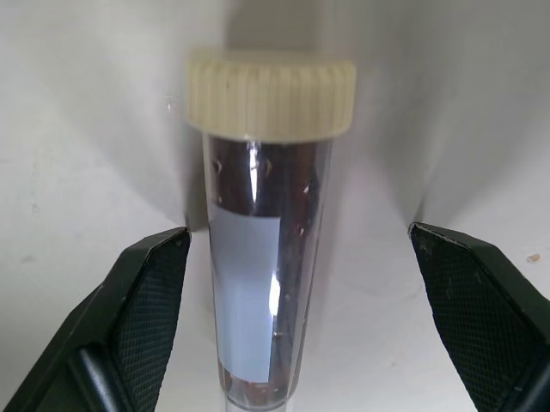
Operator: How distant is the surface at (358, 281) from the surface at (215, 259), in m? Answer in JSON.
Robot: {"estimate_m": 0.051}
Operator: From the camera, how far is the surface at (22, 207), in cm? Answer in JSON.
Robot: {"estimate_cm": 10.0}
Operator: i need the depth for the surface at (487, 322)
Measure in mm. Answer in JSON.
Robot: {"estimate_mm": 67}
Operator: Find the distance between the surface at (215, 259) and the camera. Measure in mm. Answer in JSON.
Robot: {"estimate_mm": 87}
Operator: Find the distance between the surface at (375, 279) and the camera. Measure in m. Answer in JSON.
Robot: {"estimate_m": 0.111}
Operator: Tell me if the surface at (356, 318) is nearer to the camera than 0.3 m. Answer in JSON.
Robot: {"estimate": true}
